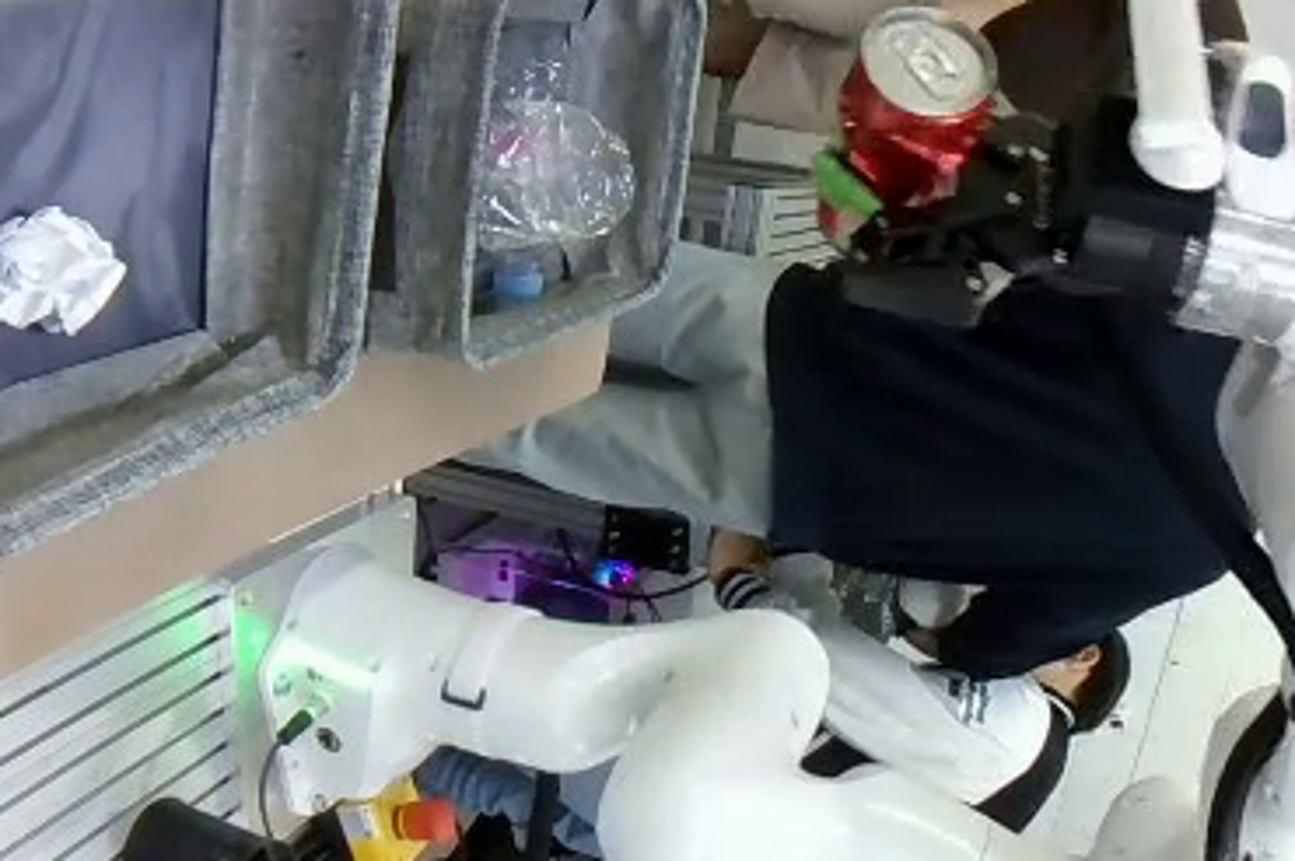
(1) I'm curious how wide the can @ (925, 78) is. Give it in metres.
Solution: 0.058 metres
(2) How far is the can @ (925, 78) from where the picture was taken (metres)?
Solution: 0.458 metres
